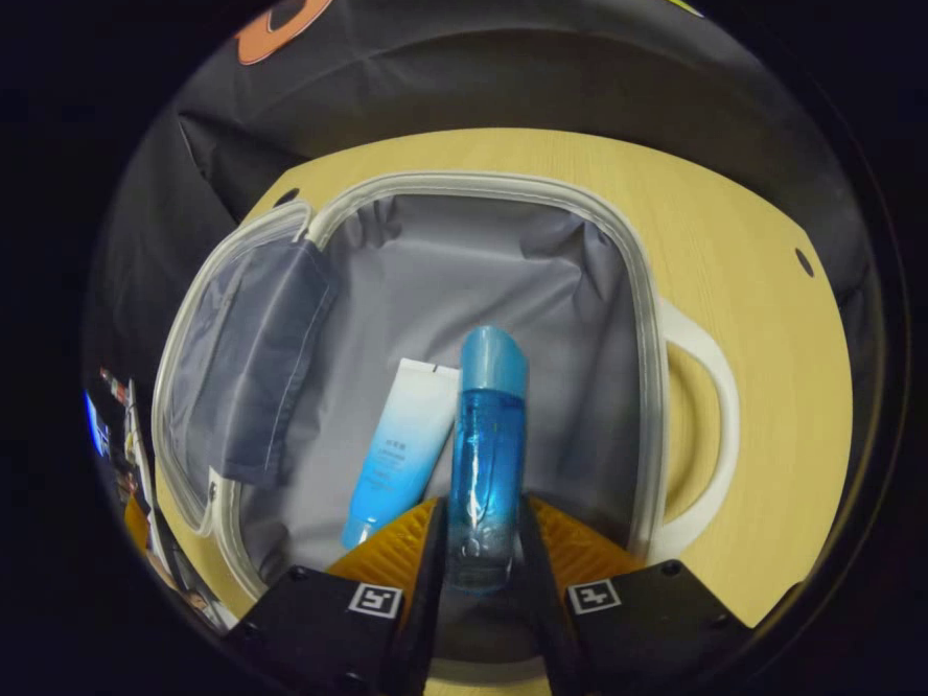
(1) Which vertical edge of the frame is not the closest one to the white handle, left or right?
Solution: Left.
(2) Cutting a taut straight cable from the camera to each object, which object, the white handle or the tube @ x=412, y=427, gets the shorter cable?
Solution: The white handle.
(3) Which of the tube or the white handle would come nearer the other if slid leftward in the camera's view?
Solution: The white handle.
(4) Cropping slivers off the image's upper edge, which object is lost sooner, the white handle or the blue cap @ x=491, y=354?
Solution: The blue cap.
